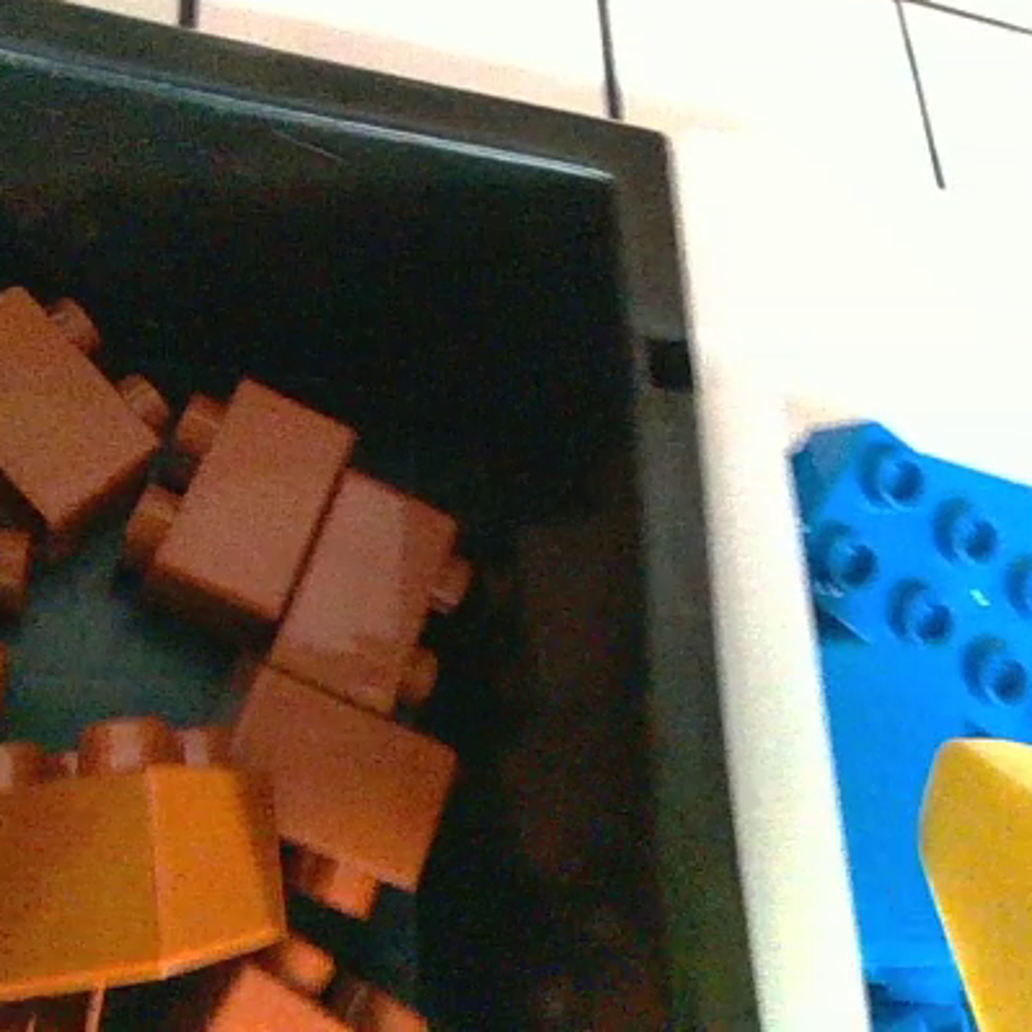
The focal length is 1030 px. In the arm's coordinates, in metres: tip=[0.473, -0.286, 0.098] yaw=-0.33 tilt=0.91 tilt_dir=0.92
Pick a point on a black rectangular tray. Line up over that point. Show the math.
Black rectangular tray: pixel (645, 435)
Spot straight below the gripper: (308, 803)
Offset right in the picture ~ 0.028 m
Offset up in the picture ~ 0.041 m
Picture right, in the arm's axes = (cos(yaw), sin(yaw)) = (cos(-0.33), sin(-0.33)) = (0.946, -0.324)
Picture up, in the arm's axes = (-sin(yaw), cos(yaw)) = (0.324, 0.946)
Move = offset right * picture right + offset up * picture up = 0.028 * (0.946, -0.324) + 0.041 * (0.324, 0.946) = (0.040, 0.030) m
Goal = tip + move = (0.473, -0.286) + (0.040, 0.030) = (0.513, -0.256) m
Length of the move = sqrt(0.040**2 + 0.030**2) = 0.050 m
Already lined up (within 0.02 m)? 0.050 >= 0.02, so no
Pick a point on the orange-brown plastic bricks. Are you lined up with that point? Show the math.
Orange-brown plastic bricks: pixel (259, 528)
Spot straight below the gripper: (308, 803)
Offset right in the picture ~ -0.009 m
Offset up in the picture ~ 0.038 m
Picture right, in the arm's axes = (cos(yaw), sin(yaw)) = (cos(-0.33), sin(-0.33)) = (0.946, -0.324)
Picture up, in the arm's axes = (-sin(yaw), cos(yaw)) = (0.324, 0.946)
Move = offset right * picture right + offset up * picture up = -0.009 * (0.946, -0.324) + 0.038 * (0.324, 0.946) = (0.004, 0.039) m
Goal = tip + move = (0.473, -0.286) + (0.004, 0.039) = (0.477, -0.247) m
Length of the move = sqrt(0.004**2 + 0.039**2) = 0.039 m
Lined up (within 0.02 m)? 0.039 >= 0.02, so no
